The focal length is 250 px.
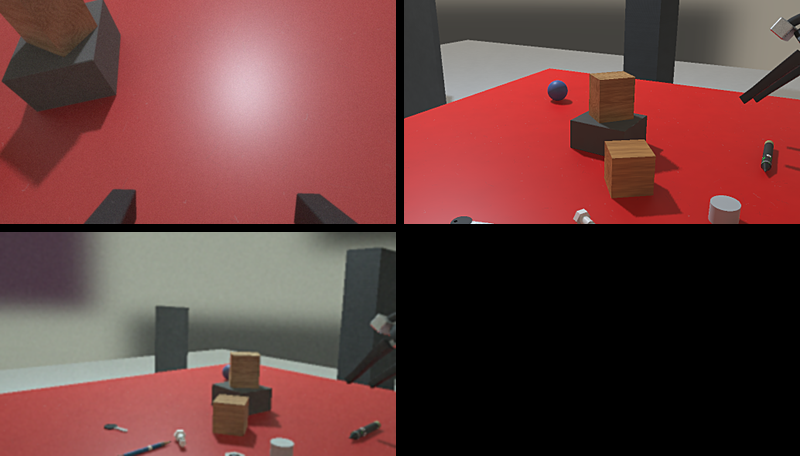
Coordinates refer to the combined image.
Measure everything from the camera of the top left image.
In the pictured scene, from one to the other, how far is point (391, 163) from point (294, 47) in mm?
122

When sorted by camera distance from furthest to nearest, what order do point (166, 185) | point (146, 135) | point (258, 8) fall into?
1. point (258, 8)
2. point (146, 135)
3. point (166, 185)

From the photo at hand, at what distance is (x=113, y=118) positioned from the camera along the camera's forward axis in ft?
0.739

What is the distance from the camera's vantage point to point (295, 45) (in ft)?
0.791

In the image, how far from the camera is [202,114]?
0.698ft

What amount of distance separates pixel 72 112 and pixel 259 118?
6.78 inches

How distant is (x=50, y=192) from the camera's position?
19.3cm

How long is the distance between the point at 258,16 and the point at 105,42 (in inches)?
6.30

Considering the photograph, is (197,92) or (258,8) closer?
(197,92)

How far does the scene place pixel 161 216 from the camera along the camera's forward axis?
6.69 inches

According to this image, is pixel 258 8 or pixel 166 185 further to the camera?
pixel 258 8

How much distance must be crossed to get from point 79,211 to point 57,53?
0.131 meters

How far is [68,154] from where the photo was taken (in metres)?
0.210

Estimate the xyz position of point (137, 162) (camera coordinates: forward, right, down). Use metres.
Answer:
(0.196, -0.048, 0.040)

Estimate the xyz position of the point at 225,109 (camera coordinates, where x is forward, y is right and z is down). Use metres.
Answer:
(0.212, 0.023, -0.002)

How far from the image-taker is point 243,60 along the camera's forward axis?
24.1 cm

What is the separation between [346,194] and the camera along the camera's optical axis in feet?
0.528
